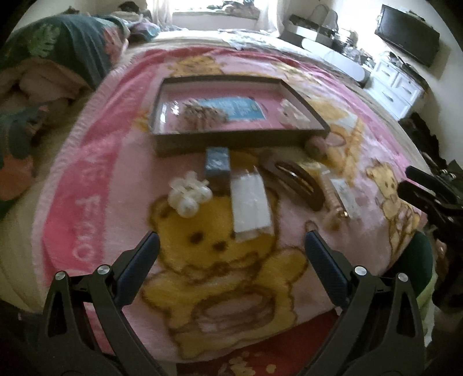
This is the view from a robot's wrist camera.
Please work out how wide the white pearl flower clip is. (in meters) Roughly is fine. Approximately 0.04 metres
How wide should I open the fingers to get around the small blue box? (in meters) Roughly is fine. Approximately 0.03 metres
Between the white pearl flower clip located at column 188, row 193 and the small blue box located at column 217, row 165, how far is it? (in meters) Roughly is fine. Approximately 0.05 metres
Guess the length of the small blue box. (in meters) Roughly is fine. Approximately 0.06 metres
